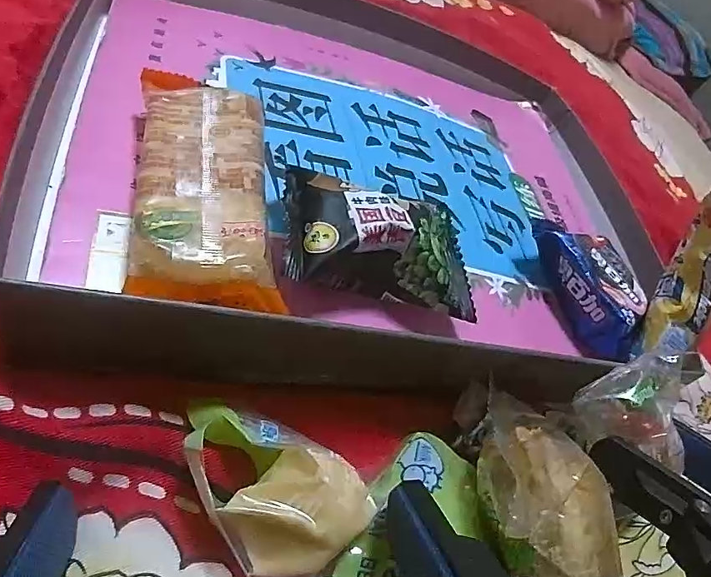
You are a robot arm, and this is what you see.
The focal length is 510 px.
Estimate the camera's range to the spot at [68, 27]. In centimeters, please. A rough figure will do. 15
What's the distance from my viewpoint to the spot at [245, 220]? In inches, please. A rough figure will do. 5
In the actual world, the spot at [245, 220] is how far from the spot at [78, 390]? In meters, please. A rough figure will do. 0.06
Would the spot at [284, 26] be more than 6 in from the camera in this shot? yep
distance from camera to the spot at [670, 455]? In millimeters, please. 153
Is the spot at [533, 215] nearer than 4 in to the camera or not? nope
